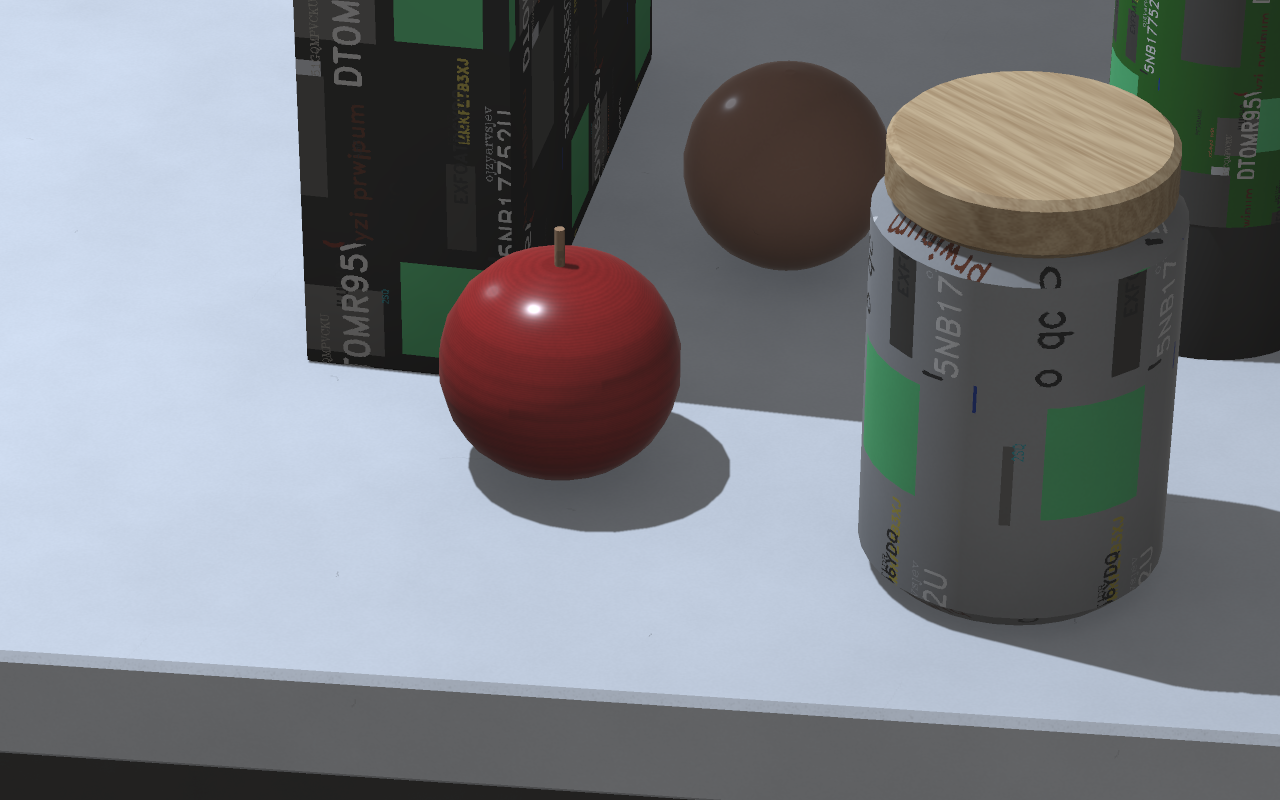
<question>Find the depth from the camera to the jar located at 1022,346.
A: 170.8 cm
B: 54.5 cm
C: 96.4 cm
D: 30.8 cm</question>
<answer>C</answer>
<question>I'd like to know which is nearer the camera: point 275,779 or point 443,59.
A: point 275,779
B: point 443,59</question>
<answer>B</answer>
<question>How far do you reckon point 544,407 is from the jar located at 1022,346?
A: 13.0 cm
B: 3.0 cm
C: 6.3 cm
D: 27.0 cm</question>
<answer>A</answer>
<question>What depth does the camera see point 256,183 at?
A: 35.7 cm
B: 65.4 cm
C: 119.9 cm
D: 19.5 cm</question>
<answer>C</answer>
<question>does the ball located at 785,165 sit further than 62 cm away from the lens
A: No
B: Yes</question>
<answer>B</answer>
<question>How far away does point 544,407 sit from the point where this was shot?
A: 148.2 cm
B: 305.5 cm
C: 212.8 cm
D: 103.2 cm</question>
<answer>D</answer>
